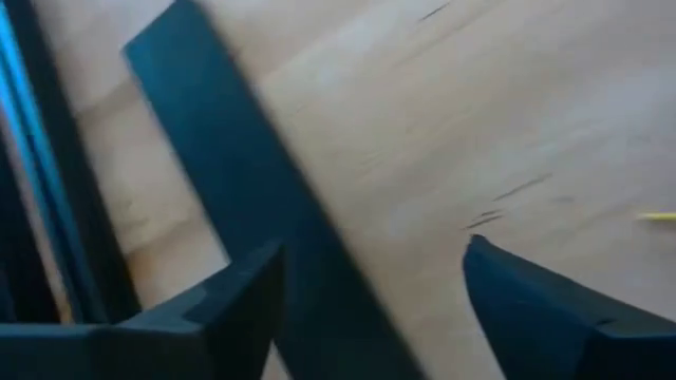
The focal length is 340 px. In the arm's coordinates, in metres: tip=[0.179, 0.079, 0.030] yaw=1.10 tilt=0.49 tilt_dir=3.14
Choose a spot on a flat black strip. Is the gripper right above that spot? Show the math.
Flat black strip: at (243, 201)
Where the gripper would land: (386, 244)
Gap right in the image ≈ -0.069 m
Gap up in the image ≈ 0.020 m
Image right, in the arm's axes = (cos(yaw), sin(yaw)) = (cos(1.10), sin(1.10)) = (0.454, 0.891)
Image up, in the arm's axes = (-sin(yaw), cos(yaw)) = (-0.891, 0.454)
Move = gap right · image right + gap up · image up = -0.069 · (0.454, 0.891) + 0.020 · (-0.891, 0.454) = (-0.049, -0.052) m
Target = tip + move = (0.179, 0.079) + (-0.049, -0.052) = (0.130, 0.027) m
Distance to move = √((-0.049)² + (-0.052)²) = 0.071 m
Lined up (within 0.02 m)? 0.071 ≥ 0.02, so no
